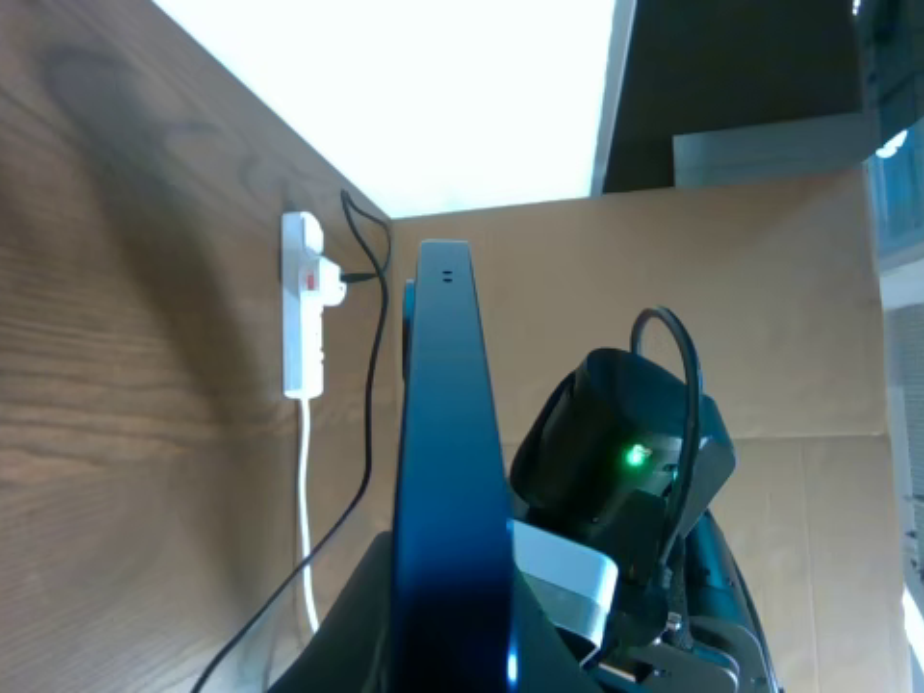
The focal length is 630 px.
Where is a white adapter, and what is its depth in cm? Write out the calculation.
Position in the image: (312, 287)
Opposite edges: (313, 218), (313, 397)
Size in pixels = 397 − 218 = 179 px
True size ≈ 20.4 cm
Depth = focal length × true size ÷ size in pixels = 630 × 20.4 ÷ 179 = 71.8 cm
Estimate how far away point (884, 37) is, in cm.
250.4
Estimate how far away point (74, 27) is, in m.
0.402
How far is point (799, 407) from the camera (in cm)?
92.6
